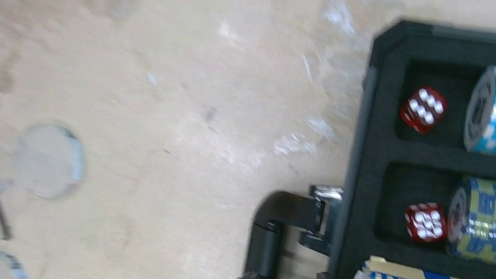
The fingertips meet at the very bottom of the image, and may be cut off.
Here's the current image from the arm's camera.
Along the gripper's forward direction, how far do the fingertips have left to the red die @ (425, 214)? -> 0.036 m
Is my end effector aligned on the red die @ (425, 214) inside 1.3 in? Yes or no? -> no
